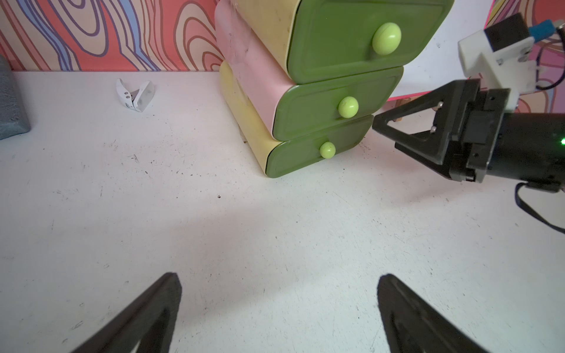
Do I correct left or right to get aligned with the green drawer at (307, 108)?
right

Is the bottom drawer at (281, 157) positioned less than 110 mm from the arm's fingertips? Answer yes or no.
no

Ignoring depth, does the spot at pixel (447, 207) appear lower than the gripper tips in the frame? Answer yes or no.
no

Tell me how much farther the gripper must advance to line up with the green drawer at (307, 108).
16.1 cm

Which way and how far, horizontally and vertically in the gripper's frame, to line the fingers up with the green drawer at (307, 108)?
right by 2.6 cm, up by 5.0 cm

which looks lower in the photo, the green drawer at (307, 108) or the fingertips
the fingertips

